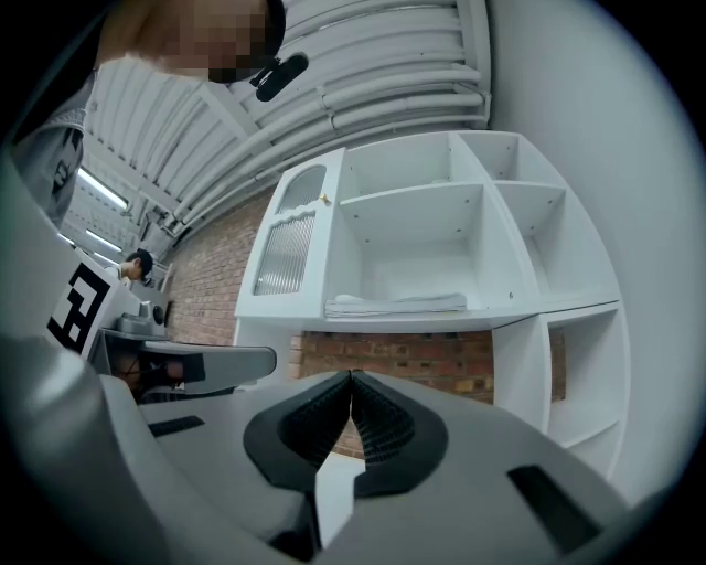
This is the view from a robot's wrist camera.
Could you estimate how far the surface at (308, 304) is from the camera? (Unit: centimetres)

33.5 centimetres or so.

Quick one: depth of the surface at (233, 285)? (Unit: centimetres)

100.1 centimetres, roughly.

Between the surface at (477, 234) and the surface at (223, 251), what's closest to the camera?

The surface at (477, 234) is in front.

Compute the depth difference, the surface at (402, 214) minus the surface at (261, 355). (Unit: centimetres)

34.5 centimetres farther.

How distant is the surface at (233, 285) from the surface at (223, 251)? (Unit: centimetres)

50.2 centimetres or so.

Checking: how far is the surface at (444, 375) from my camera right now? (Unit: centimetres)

About 46.8 centimetres from the camera.

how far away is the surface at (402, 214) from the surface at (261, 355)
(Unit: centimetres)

48.4 centimetres

